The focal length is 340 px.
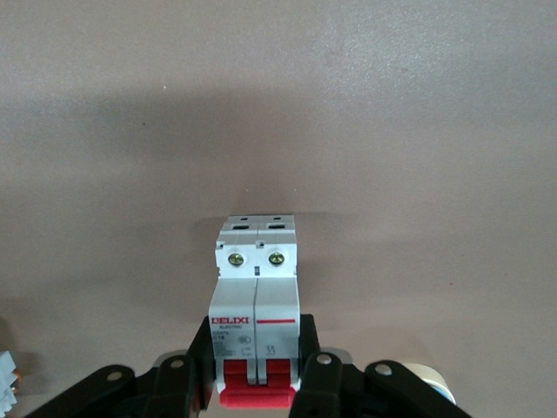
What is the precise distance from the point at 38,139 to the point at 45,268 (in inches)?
3.10

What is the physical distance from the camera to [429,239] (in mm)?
196

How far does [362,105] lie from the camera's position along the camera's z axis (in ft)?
0.559

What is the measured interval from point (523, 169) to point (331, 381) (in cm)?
16.0

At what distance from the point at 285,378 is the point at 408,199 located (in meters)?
0.113

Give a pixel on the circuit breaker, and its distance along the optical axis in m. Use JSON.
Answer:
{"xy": [256, 297], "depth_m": 0.140}

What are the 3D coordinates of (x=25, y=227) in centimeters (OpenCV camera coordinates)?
(-14.8, 1.0, 19.3)

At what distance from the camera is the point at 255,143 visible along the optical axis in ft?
0.580

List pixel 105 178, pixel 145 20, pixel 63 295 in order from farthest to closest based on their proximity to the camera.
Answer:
pixel 63 295 > pixel 105 178 > pixel 145 20

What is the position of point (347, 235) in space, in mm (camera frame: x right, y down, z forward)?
(39, 15, 195)

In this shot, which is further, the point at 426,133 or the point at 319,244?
the point at 319,244

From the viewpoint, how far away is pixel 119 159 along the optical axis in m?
0.180

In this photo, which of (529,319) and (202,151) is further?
(529,319)

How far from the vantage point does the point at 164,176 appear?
0.600 ft

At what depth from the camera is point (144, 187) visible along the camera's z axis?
18.5 cm

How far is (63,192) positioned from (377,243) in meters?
0.180

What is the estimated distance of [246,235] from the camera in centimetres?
16.1

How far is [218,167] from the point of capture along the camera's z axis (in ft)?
0.595
